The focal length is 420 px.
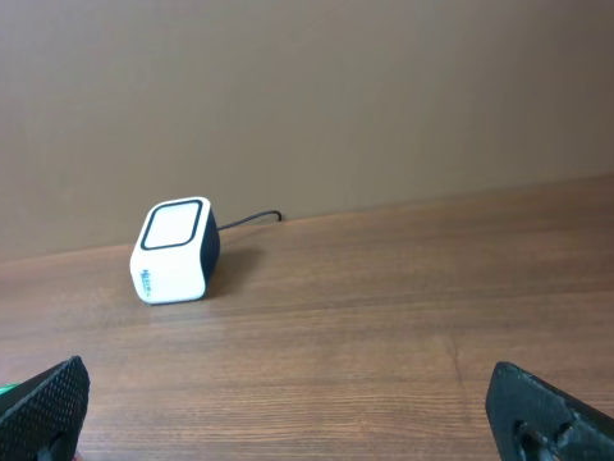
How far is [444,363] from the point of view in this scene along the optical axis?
33.8 cm

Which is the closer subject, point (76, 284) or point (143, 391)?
point (143, 391)

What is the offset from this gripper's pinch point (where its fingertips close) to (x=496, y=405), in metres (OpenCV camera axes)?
(0.046, 0.004, -0.002)

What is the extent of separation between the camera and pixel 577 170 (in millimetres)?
585

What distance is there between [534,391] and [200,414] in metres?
0.31

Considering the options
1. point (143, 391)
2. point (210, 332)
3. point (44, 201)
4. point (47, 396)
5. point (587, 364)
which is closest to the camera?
point (47, 396)

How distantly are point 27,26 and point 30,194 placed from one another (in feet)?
0.86

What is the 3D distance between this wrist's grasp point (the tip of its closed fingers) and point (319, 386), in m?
0.26

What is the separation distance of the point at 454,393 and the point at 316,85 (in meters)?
0.41

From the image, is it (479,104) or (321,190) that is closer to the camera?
(479,104)

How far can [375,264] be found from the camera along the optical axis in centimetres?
49.2

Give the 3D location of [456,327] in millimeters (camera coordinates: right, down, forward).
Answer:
(131, 85, 372)

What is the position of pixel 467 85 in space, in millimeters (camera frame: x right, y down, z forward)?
(207, -188, 543)

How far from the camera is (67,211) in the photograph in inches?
26.56

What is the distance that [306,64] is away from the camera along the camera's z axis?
544 mm

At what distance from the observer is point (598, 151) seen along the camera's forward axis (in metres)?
0.57

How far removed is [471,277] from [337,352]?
0.548ft

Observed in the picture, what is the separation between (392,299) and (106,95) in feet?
1.58

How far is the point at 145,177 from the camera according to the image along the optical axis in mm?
636

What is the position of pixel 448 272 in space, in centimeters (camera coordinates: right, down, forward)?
(15.0, 4.4, 44.9)

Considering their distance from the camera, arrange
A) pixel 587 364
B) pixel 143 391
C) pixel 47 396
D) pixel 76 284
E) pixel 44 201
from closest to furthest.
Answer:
pixel 47 396 → pixel 587 364 → pixel 143 391 → pixel 76 284 → pixel 44 201

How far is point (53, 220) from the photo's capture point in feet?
2.25

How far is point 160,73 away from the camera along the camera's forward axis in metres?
0.56

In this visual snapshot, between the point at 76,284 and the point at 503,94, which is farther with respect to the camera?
the point at 76,284

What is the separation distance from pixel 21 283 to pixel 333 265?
1.629 ft

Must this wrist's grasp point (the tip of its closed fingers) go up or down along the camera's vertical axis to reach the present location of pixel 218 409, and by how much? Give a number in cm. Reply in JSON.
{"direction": "down", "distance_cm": 11.1}

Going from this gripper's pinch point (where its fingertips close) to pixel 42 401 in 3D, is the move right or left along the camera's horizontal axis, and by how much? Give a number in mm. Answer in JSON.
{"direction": "left", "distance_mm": 45}
